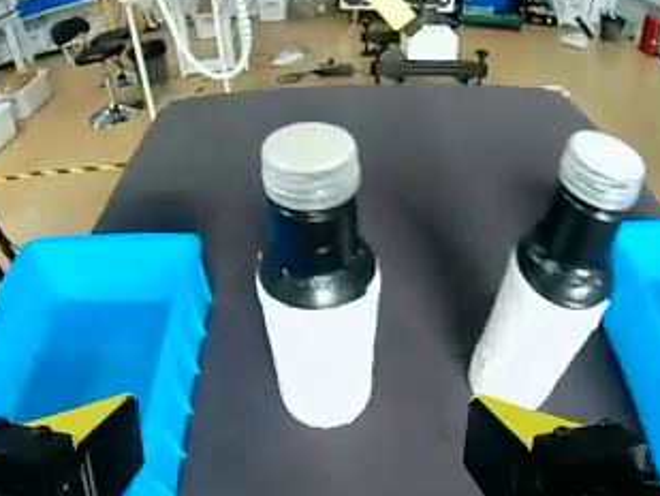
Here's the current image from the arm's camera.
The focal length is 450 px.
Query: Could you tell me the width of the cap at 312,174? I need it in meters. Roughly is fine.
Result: Around 0.04m.
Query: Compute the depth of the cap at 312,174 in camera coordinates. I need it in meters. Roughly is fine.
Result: Around 0.17m.
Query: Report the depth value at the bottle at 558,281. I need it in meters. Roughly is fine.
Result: Around 0.21m.
